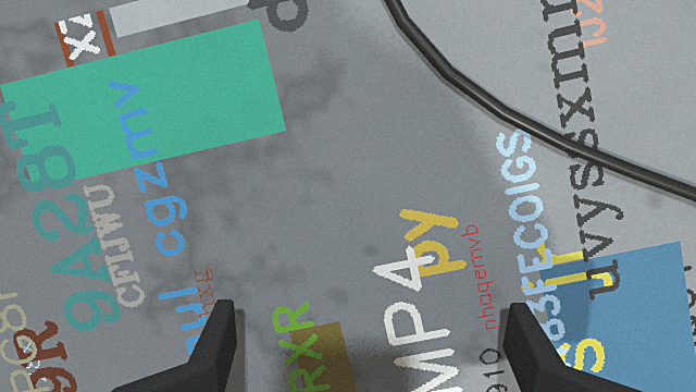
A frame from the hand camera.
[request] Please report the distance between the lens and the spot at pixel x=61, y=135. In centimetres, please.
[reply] Estimated at 15.2 cm.
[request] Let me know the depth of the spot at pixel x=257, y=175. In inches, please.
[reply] Around 5.9 in.
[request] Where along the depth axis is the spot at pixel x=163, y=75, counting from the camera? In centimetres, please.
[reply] I'd say 14.7 cm.
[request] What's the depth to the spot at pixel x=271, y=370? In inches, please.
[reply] 6.3 in, roughly.
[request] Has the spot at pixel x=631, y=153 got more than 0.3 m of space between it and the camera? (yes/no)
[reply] No.
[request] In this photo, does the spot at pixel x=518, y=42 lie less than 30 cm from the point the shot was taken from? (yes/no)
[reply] Yes.
